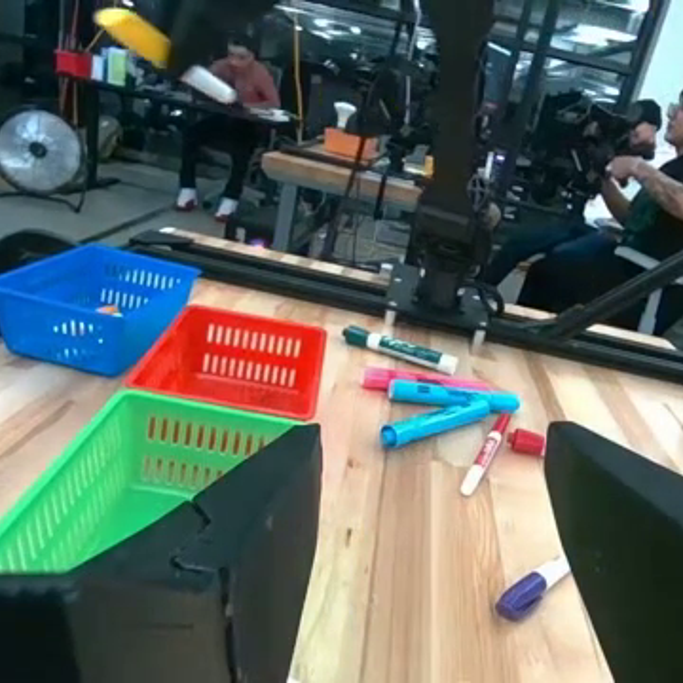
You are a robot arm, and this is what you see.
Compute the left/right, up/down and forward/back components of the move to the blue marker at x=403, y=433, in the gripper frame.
Using the gripper's own axes, the move from the fingertips to the blue marker at x=403, y=433 is 0.003 m right, 0.164 m down and 0.318 m forward.
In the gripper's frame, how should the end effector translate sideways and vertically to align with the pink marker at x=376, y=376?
The sideways and vertical offset from the gripper's axis to the pink marker at x=376, y=376 is 0.018 m left and 0.159 m down.
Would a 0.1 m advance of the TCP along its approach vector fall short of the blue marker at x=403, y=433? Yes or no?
yes
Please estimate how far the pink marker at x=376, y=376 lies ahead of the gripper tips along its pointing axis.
0.418 m along the approach axis.
